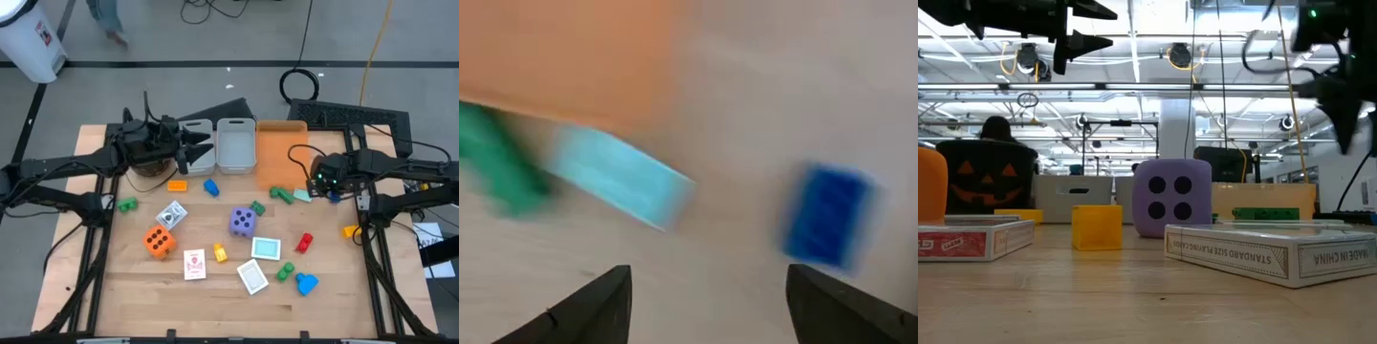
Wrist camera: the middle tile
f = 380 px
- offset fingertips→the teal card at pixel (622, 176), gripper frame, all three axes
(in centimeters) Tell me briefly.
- 3.7 centimeters to the left, 0.3 centimeters up and 10.2 centimeters forward.
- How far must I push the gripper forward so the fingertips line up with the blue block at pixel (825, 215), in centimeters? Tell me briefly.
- 9.0 centimeters or so.
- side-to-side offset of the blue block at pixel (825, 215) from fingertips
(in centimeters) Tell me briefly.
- 7.0 centimeters to the right, roughly.
